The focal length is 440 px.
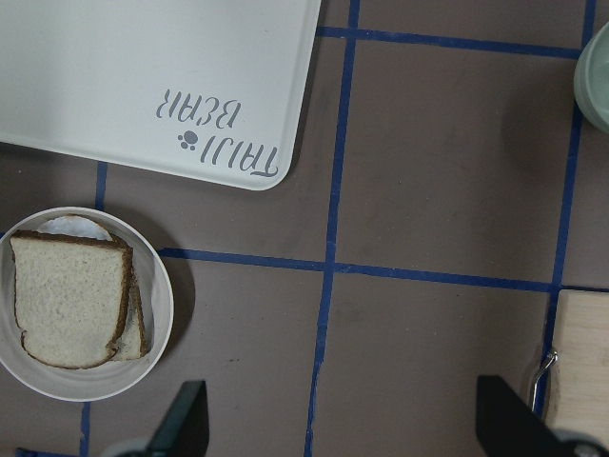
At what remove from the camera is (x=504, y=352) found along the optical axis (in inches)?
18.31

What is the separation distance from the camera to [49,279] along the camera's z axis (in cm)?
42.8

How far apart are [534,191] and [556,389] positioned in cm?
20.5

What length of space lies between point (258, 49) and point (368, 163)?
6.30 inches

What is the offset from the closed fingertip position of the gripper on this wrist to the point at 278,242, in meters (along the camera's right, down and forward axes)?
(-0.041, -0.043, 0.302)

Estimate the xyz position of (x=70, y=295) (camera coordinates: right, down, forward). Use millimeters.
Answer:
(-231, 66, 433)

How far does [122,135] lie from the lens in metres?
0.456

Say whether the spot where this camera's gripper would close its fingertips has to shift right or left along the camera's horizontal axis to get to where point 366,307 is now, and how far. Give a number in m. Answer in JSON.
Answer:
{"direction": "right", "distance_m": 0.052}

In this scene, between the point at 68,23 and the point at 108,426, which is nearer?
the point at 68,23

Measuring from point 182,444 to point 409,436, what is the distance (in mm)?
419

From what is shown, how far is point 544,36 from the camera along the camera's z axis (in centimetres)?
44.4

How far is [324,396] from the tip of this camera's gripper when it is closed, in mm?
335

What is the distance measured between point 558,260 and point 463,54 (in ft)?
0.762

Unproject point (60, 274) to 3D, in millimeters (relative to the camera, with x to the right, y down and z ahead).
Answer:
(-238, 45, 427)

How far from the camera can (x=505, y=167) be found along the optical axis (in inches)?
17.83

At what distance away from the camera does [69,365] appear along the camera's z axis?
0.447 m

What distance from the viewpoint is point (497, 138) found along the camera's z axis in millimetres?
451

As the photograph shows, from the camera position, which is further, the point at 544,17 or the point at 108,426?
the point at 108,426

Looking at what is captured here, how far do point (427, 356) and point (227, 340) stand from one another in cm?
21.2

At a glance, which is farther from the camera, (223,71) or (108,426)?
(108,426)

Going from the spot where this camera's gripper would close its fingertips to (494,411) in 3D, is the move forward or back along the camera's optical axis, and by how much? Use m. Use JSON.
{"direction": "back", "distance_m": 0.029}

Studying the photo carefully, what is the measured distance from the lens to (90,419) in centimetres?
48.2

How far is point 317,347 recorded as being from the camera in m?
0.469

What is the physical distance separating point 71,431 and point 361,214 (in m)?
0.394

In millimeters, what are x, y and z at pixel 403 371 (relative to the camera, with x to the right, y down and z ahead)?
(103, 152, 469)
